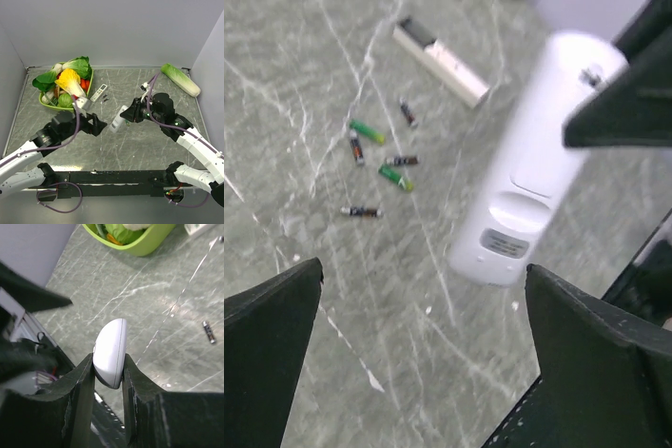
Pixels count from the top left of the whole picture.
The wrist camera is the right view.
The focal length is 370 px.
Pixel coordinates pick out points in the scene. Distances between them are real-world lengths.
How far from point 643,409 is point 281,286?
0.101 m

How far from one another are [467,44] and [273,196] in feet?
1.253

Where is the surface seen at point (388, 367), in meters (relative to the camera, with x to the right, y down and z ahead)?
(-0.057, 0.137, 0.352)

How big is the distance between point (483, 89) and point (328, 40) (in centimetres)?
21.1

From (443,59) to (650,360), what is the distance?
503mm

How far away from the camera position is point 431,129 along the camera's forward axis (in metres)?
0.481

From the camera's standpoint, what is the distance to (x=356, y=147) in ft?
1.374

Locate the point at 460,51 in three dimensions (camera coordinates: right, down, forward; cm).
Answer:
(1.8, -26.1, 56.1)

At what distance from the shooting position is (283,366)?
0.380 feet

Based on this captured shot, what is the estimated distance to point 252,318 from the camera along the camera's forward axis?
0.096 metres

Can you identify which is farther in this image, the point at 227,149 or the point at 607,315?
the point at 227,149

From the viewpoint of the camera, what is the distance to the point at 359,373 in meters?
0.340

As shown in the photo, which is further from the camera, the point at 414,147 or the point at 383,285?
the point at 414,147

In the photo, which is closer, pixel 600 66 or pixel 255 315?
pixel 255 315

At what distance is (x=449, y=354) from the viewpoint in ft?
1.249

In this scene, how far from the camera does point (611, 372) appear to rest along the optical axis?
8.4cm

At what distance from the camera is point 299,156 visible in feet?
1.305
